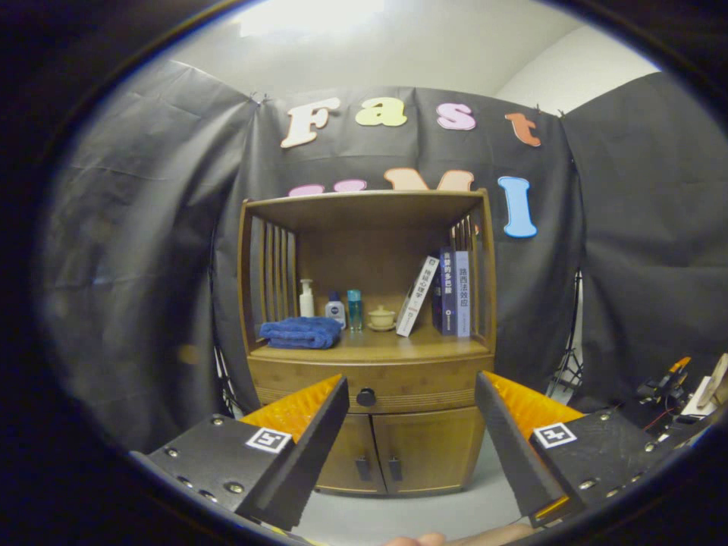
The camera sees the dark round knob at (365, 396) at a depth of 42.4 centimetres.
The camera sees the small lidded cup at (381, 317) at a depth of 72.8 centimetres.
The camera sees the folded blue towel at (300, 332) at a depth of 55.5 centimetres.
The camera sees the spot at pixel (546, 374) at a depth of 87.7 centimetres.
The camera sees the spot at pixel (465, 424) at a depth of 45.1 centimetres.
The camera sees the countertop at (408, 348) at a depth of 54.0 centimetres.
